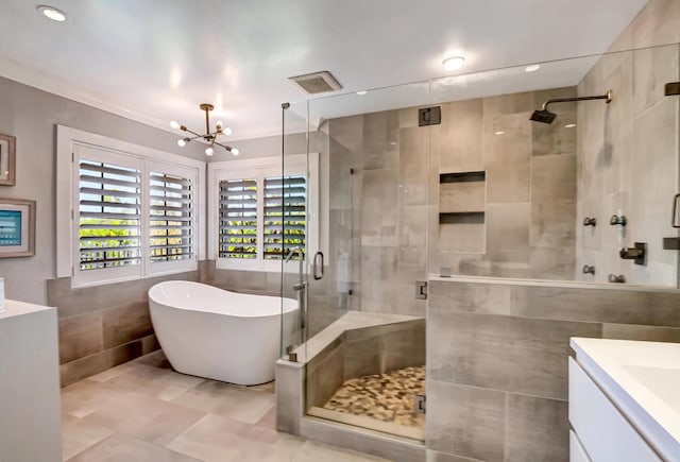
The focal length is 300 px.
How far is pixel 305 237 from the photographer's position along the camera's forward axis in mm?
2803

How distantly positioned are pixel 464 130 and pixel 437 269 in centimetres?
112

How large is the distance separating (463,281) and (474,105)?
4.79 feet

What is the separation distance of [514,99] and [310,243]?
6.71ft

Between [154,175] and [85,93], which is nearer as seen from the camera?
[85,93]

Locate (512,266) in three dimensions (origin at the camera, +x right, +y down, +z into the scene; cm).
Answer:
(118, 24, 205)

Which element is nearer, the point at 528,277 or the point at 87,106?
the point at 528,277

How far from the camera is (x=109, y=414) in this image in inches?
85.5

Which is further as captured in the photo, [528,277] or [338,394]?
[338,394]

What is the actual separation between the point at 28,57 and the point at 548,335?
3812mm

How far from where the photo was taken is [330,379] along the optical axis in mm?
2354

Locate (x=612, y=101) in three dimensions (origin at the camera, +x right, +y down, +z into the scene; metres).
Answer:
(1.76, -0.84, 1.93)

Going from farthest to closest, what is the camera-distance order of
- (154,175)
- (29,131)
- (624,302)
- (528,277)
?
(154,175), (29,131), (528,277), (624,302)

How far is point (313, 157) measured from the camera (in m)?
2.97

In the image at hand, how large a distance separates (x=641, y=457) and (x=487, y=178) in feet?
7.04

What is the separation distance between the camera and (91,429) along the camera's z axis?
2006 mm

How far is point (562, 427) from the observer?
1.51 meters

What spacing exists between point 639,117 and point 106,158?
13.6ft

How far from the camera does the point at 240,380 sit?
2.62 metres

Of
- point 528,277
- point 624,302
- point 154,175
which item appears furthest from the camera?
point 154,175

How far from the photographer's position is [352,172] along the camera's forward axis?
126 inches

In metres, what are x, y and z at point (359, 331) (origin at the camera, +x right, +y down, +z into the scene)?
(0.18, 0.93, 2.75)

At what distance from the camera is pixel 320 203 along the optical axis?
298cm
